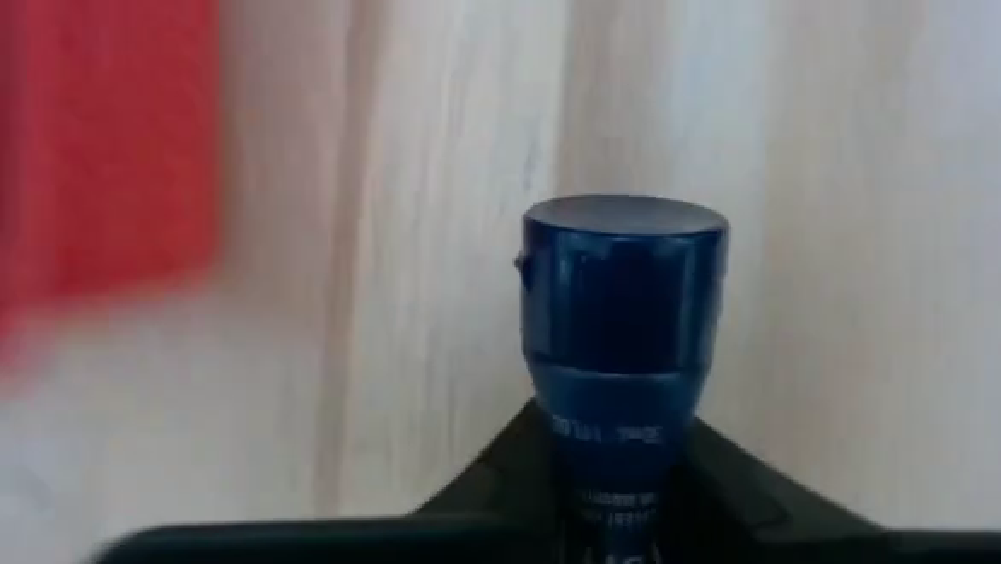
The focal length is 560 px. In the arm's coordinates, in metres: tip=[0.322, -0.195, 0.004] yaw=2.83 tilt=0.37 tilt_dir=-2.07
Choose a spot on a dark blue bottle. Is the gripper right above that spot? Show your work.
Dark blue bottle: pixel (624, 334)
Spot straight below the gripper: (602, 409)
Error right in the picture ≈ -0.004 m
Error up in the picture ≈ 0.016 m
Picture right, in the arm's axes = (cos(yaw), sin(yaw)) = (cos(2.83), sin(2.83)) = (-0.952, 0.307)
Picture up, in the arm's axes = (-sin(yaw), cos(yaw)) = (-0.307, -0.952)
Move = error right × picture right + error up × picture up = -0.004 × (-0.952, 0.307) + 0.016 × (-0.307, -0.952) = (-0.001, -0.016) m
Target = tip + move = (0.322, -0.195) + (-0.001, -0.016) = (0.321, -0.211) m
Length of the move = √((-0.001)² + (-0.016)²) = 0.016 m
Lined up (within 0.02 m)? 0.016 < 0.02, so yes
